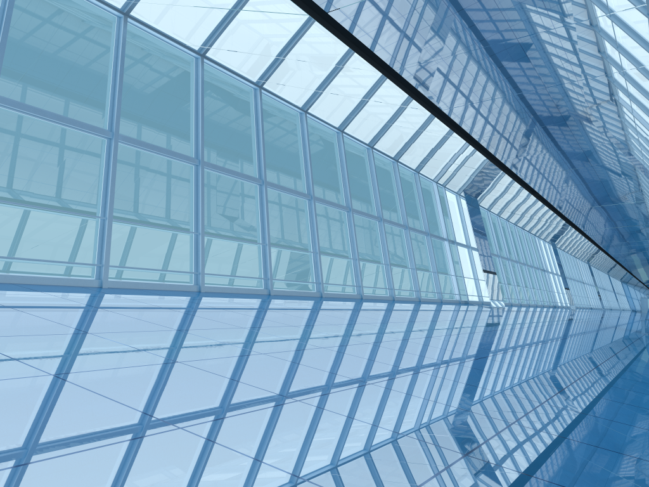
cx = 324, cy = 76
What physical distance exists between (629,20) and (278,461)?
6.49 m

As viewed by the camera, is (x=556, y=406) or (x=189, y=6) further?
(x=189, y=6)

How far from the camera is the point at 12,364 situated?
3.04m

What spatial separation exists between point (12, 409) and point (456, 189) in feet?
69.9

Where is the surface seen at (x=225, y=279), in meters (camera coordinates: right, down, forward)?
(-7.99, 16.46, 43.50)

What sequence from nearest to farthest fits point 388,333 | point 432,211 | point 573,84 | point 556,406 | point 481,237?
point 556,406 → point 388,333 → point 573,84 → point 481,237 → point 432,211

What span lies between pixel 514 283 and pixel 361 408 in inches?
1127

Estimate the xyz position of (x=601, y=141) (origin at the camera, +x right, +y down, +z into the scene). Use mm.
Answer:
(5905, 1395, 11427)

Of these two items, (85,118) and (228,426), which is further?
(85,118)

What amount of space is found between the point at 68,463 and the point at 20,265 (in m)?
60.4

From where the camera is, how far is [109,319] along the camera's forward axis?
5.05 m

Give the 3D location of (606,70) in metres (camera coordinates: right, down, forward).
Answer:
(4.26, -0.08, 8.12)

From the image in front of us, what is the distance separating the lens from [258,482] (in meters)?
1.98

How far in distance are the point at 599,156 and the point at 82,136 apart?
53.8 metres

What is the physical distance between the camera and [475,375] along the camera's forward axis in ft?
16.3

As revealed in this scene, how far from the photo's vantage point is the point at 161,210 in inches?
1970

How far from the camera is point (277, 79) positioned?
11.2 meters

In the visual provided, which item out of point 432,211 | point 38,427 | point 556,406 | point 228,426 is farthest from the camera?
point 432,211

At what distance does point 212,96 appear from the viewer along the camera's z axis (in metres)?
52.9

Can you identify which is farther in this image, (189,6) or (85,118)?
(85,118)

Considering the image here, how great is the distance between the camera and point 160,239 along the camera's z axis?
48.8 meters

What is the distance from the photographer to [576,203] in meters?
17.6

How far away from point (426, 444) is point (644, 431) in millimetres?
2051
